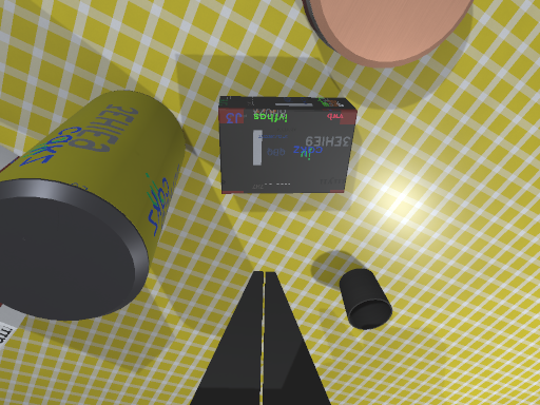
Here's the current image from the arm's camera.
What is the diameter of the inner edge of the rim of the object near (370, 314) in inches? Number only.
1.3

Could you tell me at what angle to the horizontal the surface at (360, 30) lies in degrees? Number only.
0

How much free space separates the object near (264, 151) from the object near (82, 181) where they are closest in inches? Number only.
0.9

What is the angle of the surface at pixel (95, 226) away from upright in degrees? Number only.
90

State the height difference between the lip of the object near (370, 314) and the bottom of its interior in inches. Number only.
1.3

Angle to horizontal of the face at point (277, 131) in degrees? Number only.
0

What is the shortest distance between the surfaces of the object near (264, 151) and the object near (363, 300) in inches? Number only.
3.7

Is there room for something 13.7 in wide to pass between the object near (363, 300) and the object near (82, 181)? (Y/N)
N

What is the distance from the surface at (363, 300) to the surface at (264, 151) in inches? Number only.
5.7

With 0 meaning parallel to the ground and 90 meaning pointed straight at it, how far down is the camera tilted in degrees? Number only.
58

